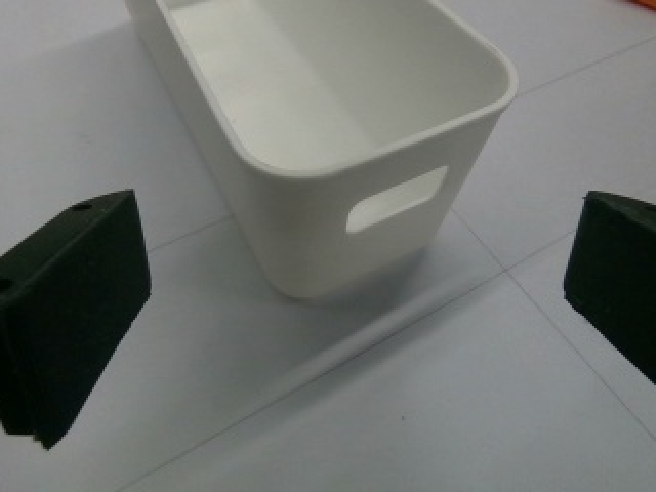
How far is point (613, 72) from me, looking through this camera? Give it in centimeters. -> The range from the camera to point (613, 72) is 29.6cm.
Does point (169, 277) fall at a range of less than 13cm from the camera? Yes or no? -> No.
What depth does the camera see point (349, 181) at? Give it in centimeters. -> From the viewpoint of this photo, point (349, 181) is 12.7cm away.
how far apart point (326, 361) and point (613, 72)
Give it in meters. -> The vector from point (326, 361) to point (613, 72) has a length of 0.276m.
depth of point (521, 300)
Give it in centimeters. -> The distance from the camera to point (521, 300) is 20.6cm.
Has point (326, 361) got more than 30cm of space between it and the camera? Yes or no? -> No.
